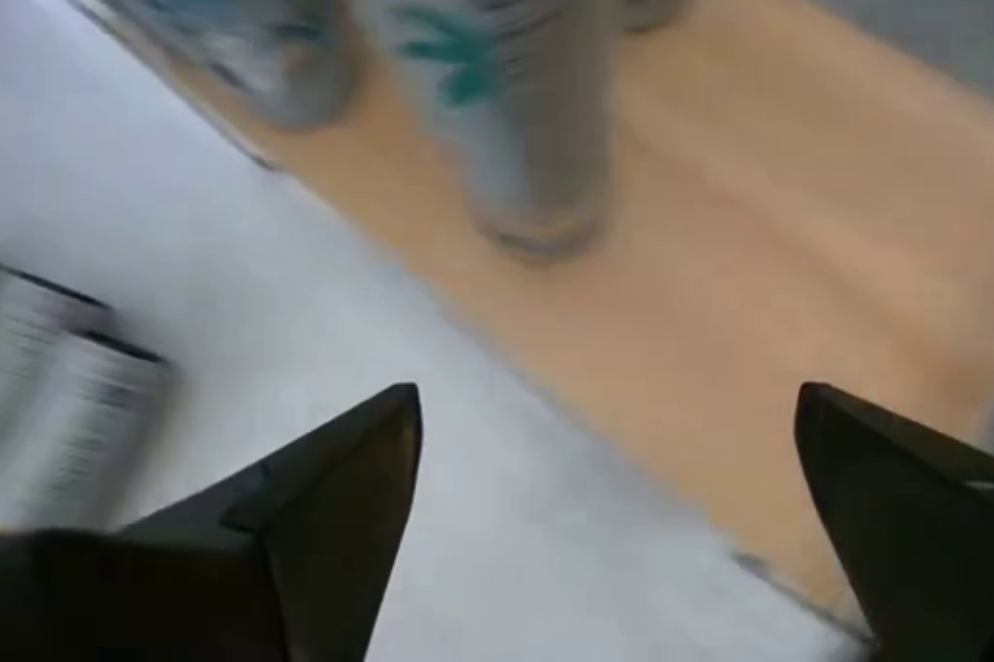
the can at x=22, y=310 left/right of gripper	left
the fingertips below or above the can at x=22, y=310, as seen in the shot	below
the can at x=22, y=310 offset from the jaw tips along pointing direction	0.236 meters
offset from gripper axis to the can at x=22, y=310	0.320 meters to the left; 0.066 meters down
